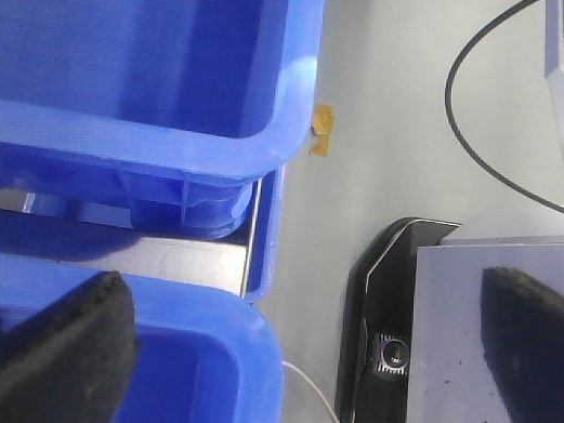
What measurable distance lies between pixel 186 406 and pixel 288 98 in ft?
0.67

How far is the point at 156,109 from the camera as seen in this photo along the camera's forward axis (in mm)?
360

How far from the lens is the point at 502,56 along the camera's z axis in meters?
1.25

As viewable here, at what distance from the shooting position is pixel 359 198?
1150mm

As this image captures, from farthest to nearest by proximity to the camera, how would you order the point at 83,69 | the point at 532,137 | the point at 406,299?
the point at 532,137 > the point at 406,299 > the point at 83,69

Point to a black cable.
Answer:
(494, 171)

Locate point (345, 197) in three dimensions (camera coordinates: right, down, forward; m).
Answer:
(0.139, -0.031, 1.149)

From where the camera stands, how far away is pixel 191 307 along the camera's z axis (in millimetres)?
181

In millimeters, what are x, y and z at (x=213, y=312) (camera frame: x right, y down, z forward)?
(-23, 34, 182)

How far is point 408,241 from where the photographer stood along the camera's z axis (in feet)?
3.39

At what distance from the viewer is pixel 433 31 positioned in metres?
1.26

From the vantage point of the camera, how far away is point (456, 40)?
4.119 ft

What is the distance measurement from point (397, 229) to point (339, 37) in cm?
49.9

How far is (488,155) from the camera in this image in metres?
1.20

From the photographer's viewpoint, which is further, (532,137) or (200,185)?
(532,137)

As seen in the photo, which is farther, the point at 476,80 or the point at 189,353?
the point at 476,80

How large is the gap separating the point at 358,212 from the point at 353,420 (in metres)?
0.41

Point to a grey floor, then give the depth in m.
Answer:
(392, 111), 1.205 m

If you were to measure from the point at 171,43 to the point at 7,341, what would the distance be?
328 mm
